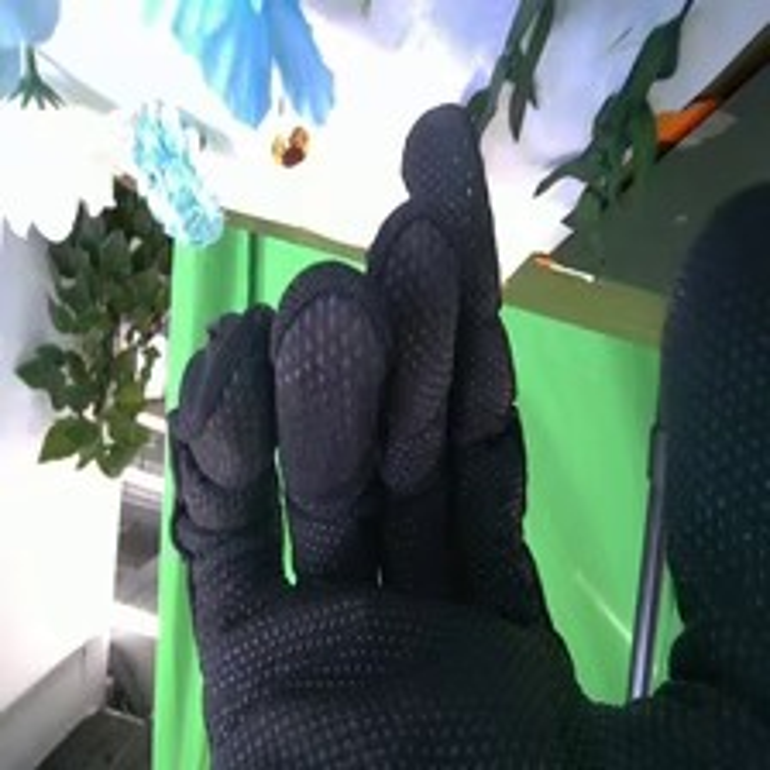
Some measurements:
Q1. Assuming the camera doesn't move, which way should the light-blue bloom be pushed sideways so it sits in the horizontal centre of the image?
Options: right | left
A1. right

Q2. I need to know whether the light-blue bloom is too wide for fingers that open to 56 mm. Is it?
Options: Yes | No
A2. No

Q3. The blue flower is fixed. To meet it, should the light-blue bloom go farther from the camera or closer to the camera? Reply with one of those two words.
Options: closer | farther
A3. closer

